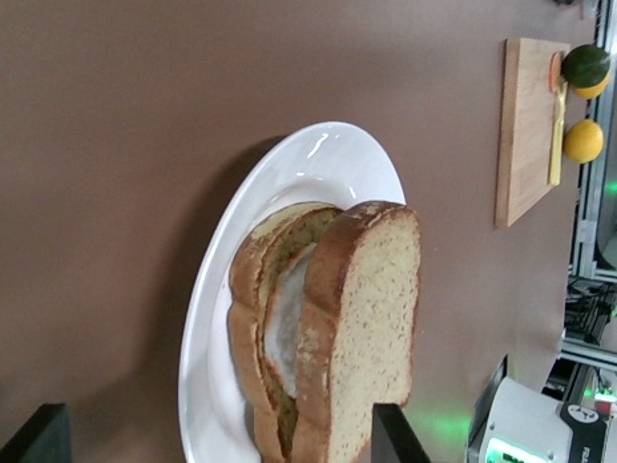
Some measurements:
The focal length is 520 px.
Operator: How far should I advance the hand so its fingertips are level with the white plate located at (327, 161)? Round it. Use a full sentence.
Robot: The remaining forward travel before the fingers are even with the white plate located at (327, 161) is 13 centimeters.
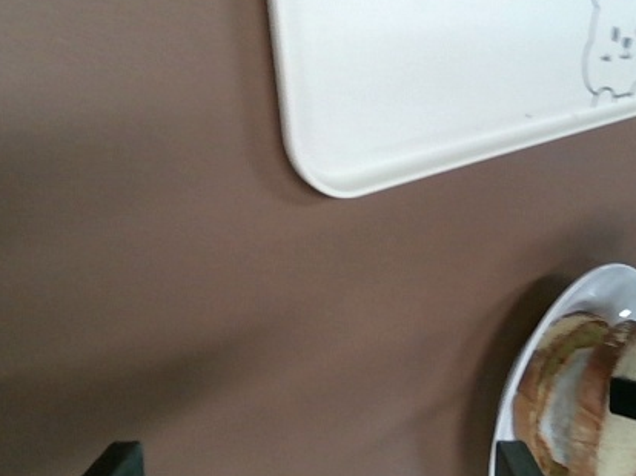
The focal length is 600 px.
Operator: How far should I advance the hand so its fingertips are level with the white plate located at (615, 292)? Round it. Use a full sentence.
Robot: The remaining forward travel before the fingers are even with the white plate located at (615, 292) is 29 centimeters.
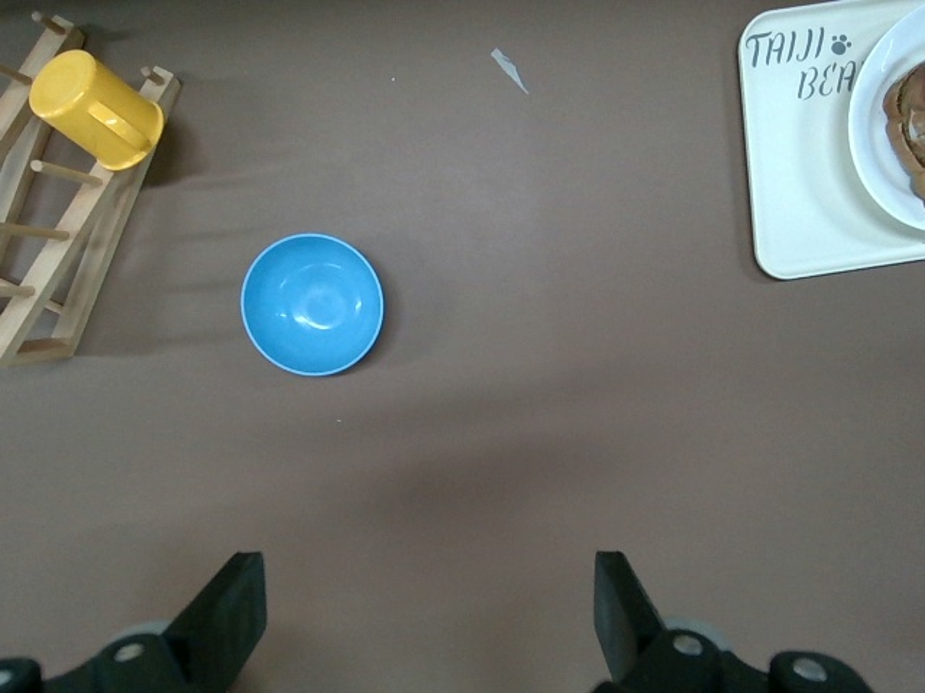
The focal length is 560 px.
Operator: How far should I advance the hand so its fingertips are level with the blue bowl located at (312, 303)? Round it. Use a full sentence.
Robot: The remaining forward travel before the fingers are even with the blue bowl is 41 centimeters.
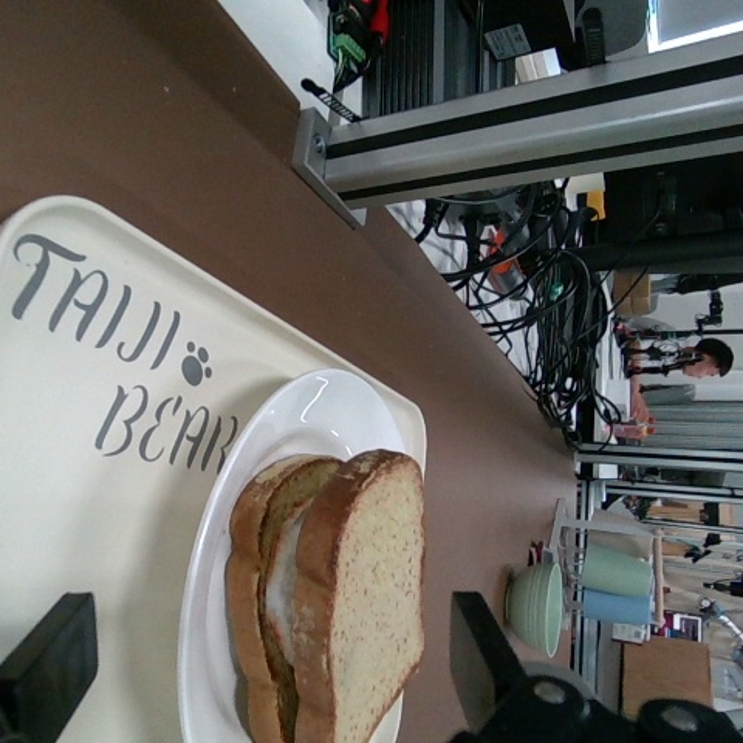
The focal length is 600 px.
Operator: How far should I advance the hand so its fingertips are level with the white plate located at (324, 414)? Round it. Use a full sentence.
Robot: The remaining forward travel before the fingers are even with the white plate is 18 centimeters.
